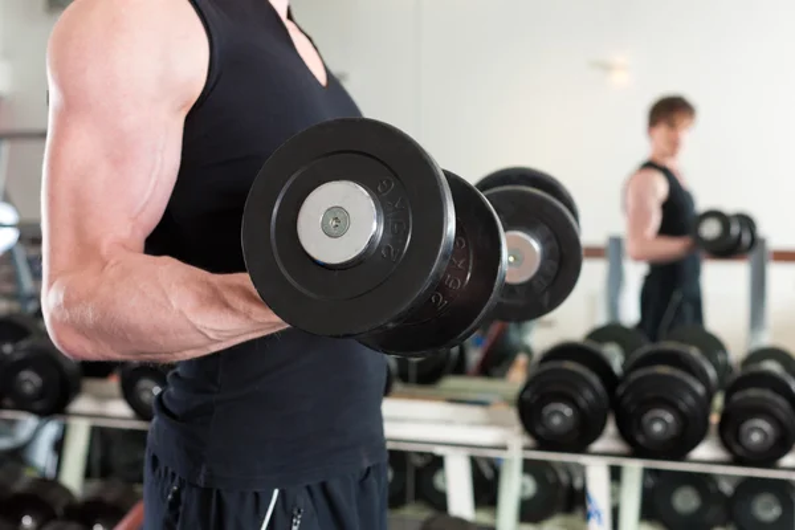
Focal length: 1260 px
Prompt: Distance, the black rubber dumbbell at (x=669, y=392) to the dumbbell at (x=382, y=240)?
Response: Looks like 1.06 m.

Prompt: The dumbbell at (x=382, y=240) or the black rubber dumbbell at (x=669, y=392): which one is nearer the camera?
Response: The dumbbell is nearer.

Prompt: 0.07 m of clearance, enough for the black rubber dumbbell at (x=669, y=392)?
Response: no

